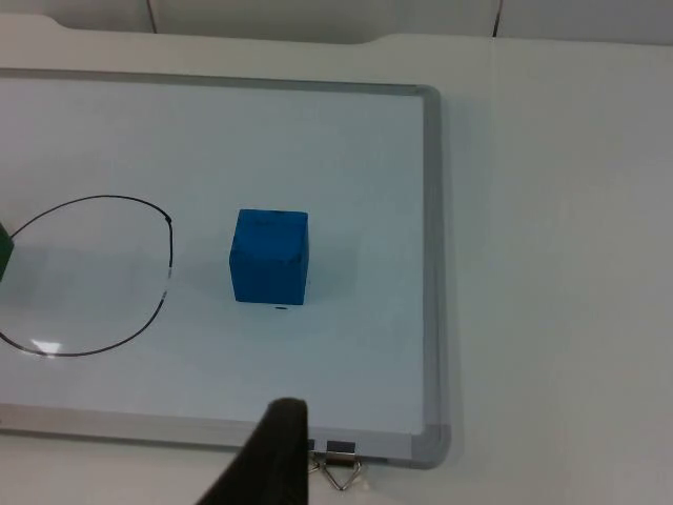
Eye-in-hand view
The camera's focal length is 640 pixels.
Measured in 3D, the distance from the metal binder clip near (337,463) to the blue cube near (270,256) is 5.5 inches.
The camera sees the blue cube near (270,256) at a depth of 17.0 inches.
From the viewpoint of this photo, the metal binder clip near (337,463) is 15.5 inches away.
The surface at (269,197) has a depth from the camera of 21.2 inches.
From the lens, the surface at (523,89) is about 25.0 inches away.
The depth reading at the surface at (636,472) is 15.3 inches.
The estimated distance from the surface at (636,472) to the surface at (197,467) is 10.5 inches.
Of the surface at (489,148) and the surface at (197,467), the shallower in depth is the surface at (197,467).
